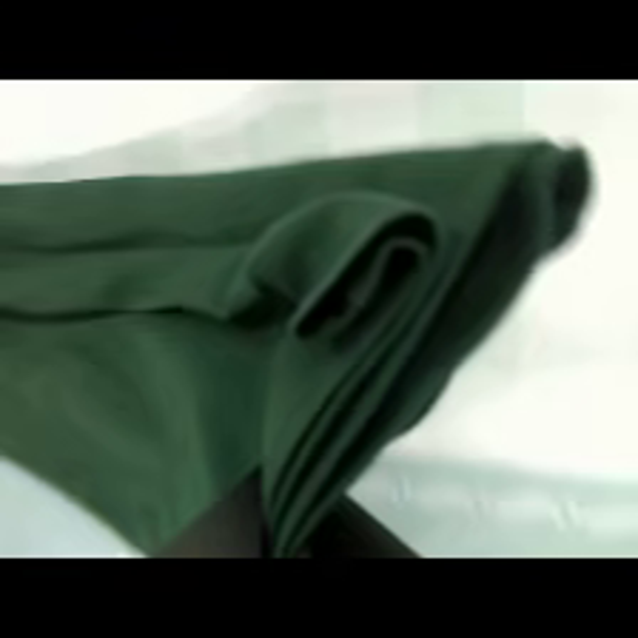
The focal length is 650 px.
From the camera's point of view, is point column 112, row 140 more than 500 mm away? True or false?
false
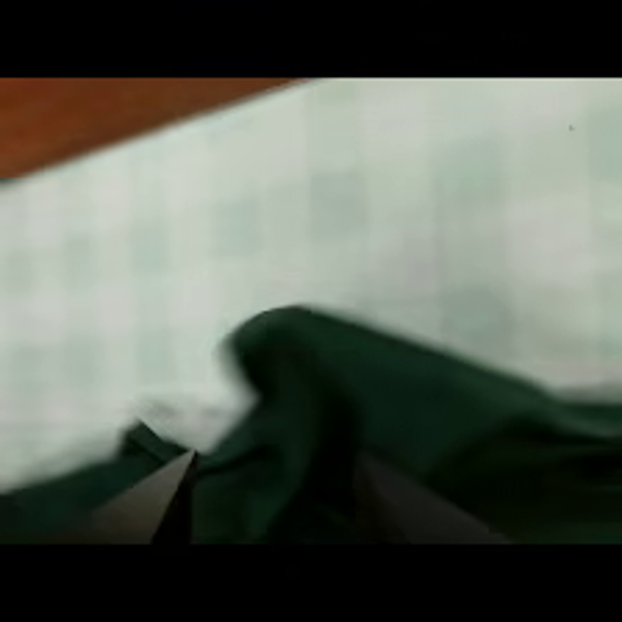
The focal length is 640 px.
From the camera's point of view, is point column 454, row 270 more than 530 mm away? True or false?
false
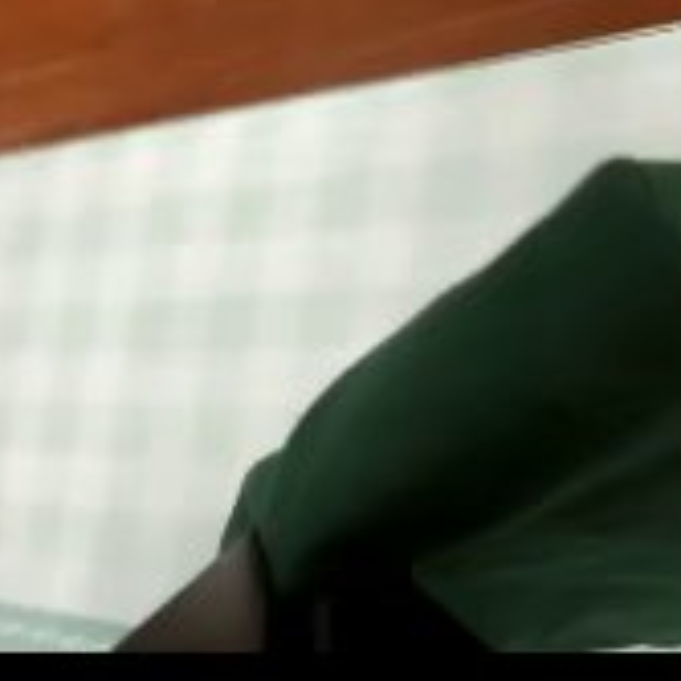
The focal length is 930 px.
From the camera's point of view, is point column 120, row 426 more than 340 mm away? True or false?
true
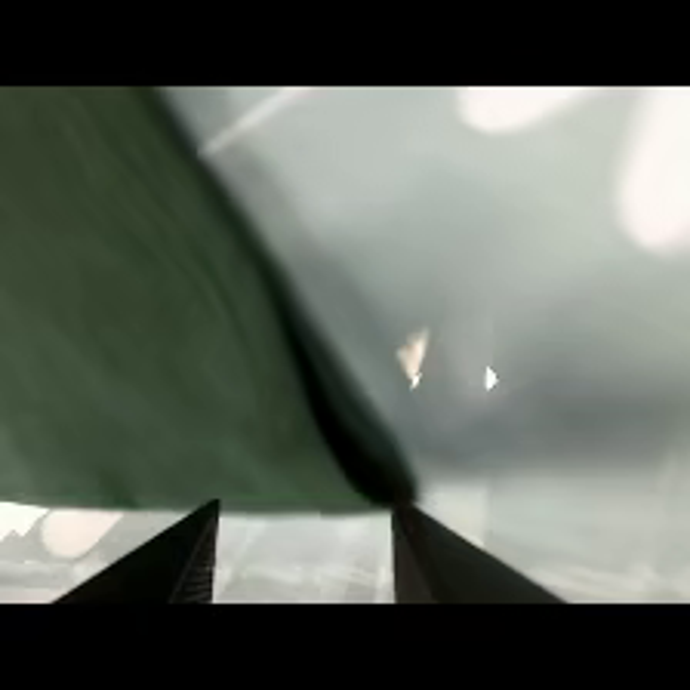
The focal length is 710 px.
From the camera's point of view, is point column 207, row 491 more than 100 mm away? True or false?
true
